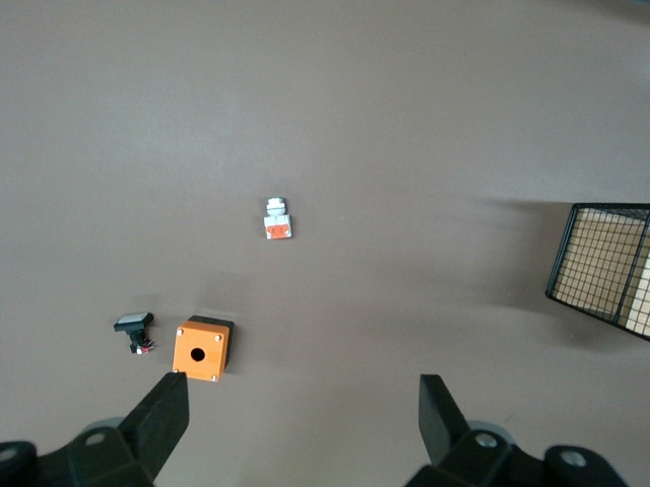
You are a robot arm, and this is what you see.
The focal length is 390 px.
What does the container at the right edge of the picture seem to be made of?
It seems to be made of black wire mesh with a lighter lining or contents inside.

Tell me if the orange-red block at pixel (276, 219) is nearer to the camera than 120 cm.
yes

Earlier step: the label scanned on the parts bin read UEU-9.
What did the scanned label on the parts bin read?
UEU-9

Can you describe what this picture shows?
Two black gripper fingers reach in over a plain grey surface holding an orange box with a hole, two small parts and a black mesh basket.

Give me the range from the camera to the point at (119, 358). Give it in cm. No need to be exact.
Estimated at 65 cm.

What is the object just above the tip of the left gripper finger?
An orange box with a round hole

